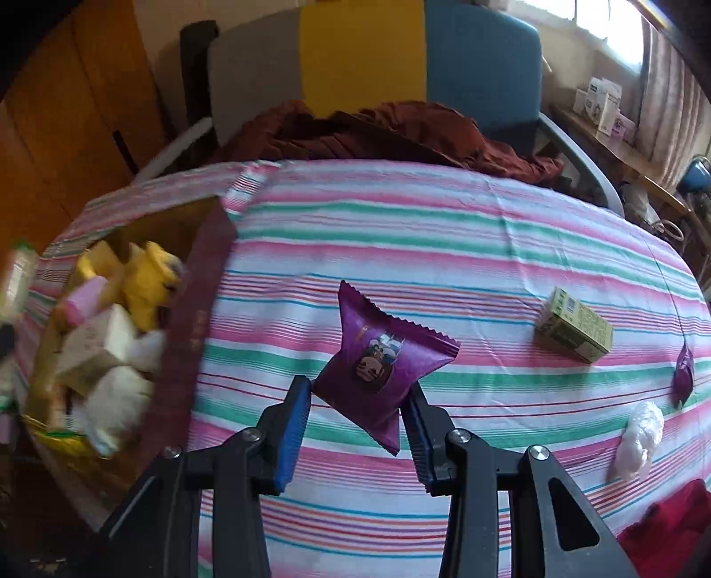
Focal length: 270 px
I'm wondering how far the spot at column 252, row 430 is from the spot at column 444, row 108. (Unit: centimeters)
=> roughly 57.1 centimetres
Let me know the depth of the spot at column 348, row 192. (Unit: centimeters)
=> Its depth is about 30.4 centimetres.
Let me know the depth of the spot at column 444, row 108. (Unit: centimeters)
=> 39.6 centimetres.
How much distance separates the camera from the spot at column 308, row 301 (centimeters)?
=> It's roughly 22.6 centimetres from the lens.
